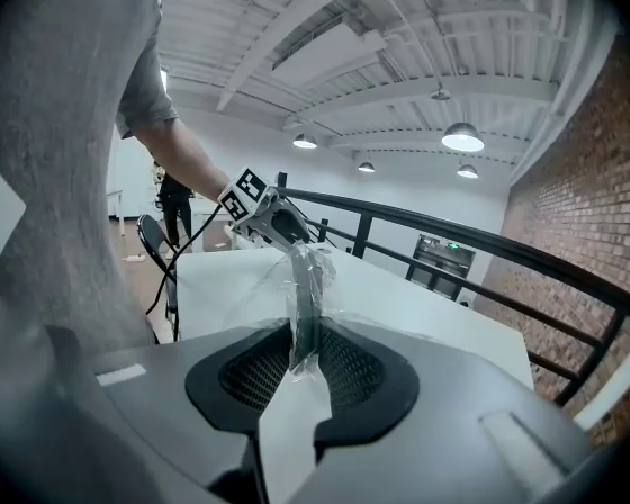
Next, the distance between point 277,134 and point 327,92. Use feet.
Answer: About 6.6 feet
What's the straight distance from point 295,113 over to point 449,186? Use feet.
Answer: About 16.1 feet
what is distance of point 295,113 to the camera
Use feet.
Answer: About 11.6 feet
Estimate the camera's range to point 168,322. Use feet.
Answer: About 3.3 feet
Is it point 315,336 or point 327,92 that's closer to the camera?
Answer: Point 315,336
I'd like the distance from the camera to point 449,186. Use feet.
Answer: About 13.6 feet
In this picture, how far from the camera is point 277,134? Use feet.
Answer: About 13.1 feet
